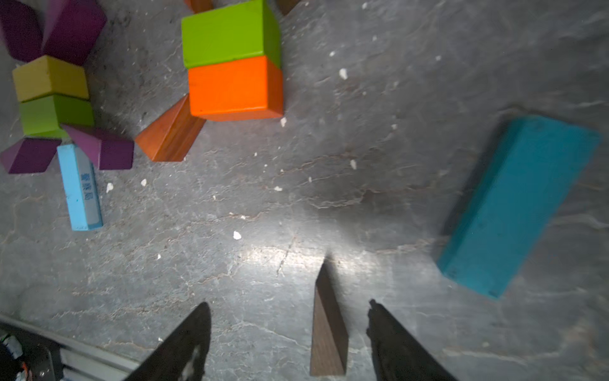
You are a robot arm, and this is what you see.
To bring the jaws onto the teal bar at column 517, row 204 vertically in the wrist view, the gripper should travel 1.3 inches up.
In the camera picture, the jaws need to travel toward the loose brown wedge at column 327, row 330 by going down.
Compared with the jaws, the teal bar at column 517, row 204 is off to the right.
To center on the loose brown wedge at column 327, row 330, the arm must translate right.
